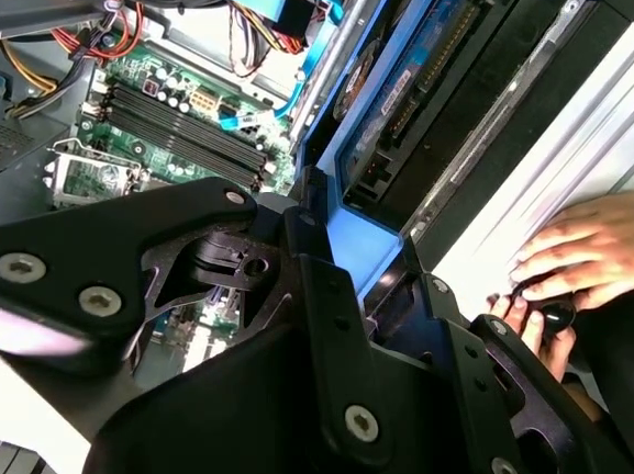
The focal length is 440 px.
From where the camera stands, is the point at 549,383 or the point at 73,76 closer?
the point at 549,383

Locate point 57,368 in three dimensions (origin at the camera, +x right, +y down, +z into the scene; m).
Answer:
(-0.039, 0.020, 0.065)

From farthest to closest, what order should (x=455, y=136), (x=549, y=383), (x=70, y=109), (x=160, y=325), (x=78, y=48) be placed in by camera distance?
(x=160, y=325)
(x=70, y=109)
(x=78, y=48)
(x=455, y=136)
(x=549, y=383)

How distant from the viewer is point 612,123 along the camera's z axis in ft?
1.24

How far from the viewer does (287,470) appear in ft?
0.20

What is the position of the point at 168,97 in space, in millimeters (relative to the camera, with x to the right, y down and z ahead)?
(-117, -110, 344)

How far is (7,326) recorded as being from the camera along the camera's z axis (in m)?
0.06

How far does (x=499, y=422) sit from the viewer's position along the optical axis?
0.08 metres

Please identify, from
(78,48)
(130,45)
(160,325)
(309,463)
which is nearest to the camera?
(309,463)

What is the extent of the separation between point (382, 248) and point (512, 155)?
0.11 meters

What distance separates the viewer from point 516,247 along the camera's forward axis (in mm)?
447

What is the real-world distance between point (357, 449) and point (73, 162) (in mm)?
378

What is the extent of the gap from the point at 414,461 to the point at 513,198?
39.6 cm

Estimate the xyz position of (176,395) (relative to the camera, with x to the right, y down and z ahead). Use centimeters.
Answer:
(-2.0, 2.3, 6.3)

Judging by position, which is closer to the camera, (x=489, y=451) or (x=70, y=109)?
(x=489, y=451)

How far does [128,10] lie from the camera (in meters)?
0.32

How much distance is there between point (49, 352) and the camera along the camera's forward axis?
63mm

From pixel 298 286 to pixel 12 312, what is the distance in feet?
0.16

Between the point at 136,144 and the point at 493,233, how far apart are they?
0.35m

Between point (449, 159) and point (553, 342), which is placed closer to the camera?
point (449, 159)

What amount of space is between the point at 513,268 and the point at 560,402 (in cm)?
39.1

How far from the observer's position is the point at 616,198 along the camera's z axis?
15.86 inches

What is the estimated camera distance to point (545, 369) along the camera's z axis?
11.1cm
